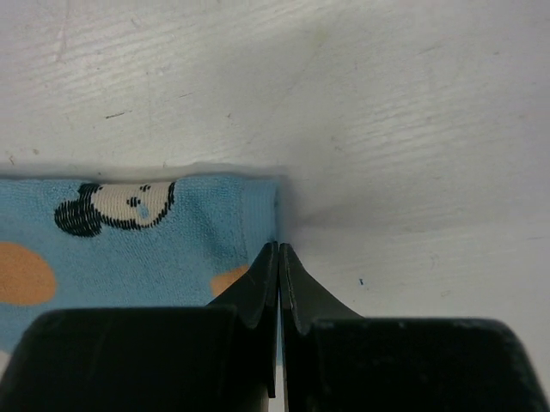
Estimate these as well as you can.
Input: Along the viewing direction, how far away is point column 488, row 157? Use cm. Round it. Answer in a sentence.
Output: It's 14 cm away.
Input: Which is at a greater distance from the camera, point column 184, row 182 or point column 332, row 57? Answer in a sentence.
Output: It would be point column 184, row 182.
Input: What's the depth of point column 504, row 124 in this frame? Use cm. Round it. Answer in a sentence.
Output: Its depth is about 13 cm.
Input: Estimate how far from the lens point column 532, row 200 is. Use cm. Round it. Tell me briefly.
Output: Depth: 14 cm.
